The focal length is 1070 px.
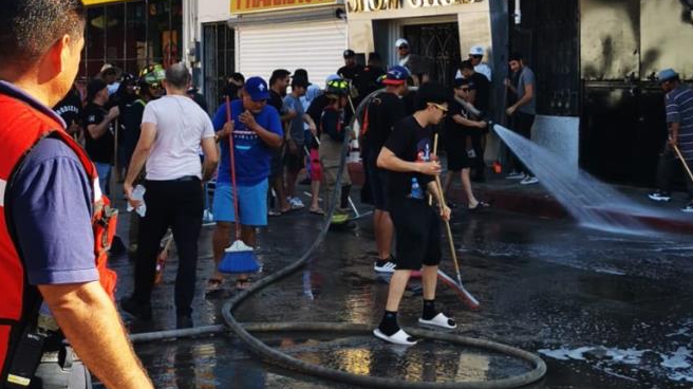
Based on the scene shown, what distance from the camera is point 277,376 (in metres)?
6.51

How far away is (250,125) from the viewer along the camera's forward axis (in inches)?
352

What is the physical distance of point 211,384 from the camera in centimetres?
641

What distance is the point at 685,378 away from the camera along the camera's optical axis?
256 inches

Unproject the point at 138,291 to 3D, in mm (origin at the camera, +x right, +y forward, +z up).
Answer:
(-1569, 8050, -730)

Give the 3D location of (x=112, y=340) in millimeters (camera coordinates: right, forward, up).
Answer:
(-533, 2427, -333)

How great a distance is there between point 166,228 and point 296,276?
214 centimetres

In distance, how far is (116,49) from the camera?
108ft

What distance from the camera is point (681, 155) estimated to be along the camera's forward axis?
43.3 feet

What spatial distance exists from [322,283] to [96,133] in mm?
3010

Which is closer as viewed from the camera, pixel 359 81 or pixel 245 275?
pixel 245 275

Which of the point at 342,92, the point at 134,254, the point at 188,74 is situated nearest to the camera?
the point at 188,74

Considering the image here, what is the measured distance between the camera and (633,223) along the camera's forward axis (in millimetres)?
13133

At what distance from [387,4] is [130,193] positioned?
40.9ft

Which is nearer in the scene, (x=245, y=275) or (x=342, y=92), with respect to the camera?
(x=245, y=275)

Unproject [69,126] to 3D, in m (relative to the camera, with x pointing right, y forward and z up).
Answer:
(-2.70, 10.29, 0.66)

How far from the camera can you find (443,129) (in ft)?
46.8

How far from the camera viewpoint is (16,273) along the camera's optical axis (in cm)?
245

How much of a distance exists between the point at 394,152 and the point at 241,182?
2.00m

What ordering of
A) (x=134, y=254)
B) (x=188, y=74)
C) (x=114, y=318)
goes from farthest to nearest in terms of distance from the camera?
(x=134, y=254)
(x=188, y=74)
(x=114, y=318)

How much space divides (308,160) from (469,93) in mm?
2498

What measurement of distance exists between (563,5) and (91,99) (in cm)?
812

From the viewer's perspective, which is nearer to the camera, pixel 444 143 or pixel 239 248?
pixel 239 248
